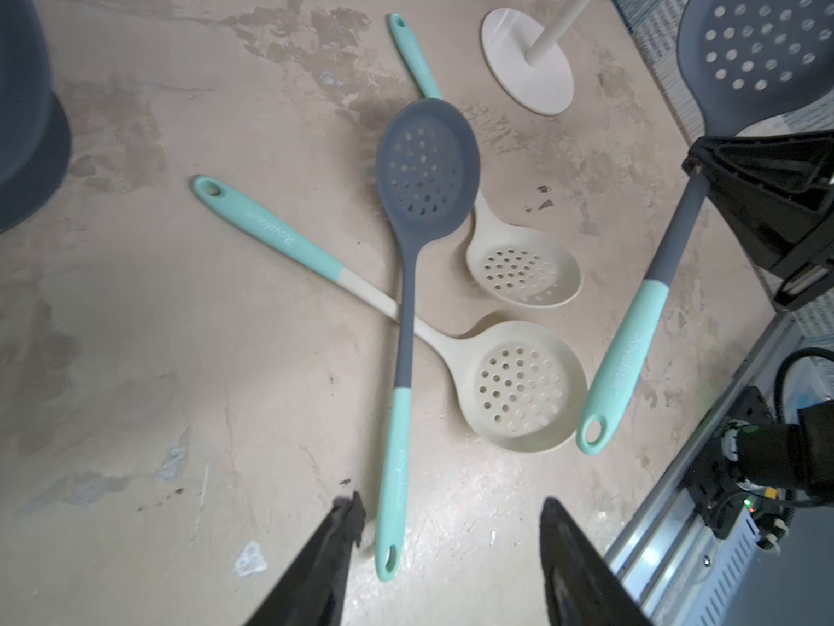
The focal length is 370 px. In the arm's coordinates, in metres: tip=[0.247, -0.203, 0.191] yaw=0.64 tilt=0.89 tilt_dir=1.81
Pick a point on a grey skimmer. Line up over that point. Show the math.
Grey skimmer: pixel (777, 42)
Spot straight below the gripper: (336, 470)
Error right in the picture ≈ 0.206 m
Error up in the picture ≈ 0.230 m
Picture right, in the arm's axes = (cos(yaw), sin(yaw)) = (cos(0.64), sin(0.64)) = (0.802, 0.597)
Picture up, in the arm's axes = (-sin(yaw), cos(yaw)) = (-0.597, 0.802)
Move = error right · picture right + error up · picture up = 0.206 · (0.802, 0.597) + 0.230 · (-0.597, 0.802) = (0.028, 0.307) m
Target = tip + move = (0.247, -0.203) + (0.028, 0.307) = (0.275, 0.104) m
Distance to move = √(0.028² + 0.307²) = 0.308 m
Lined up already (within 0.02 m)? 0.308 ≥ 0.02, so no
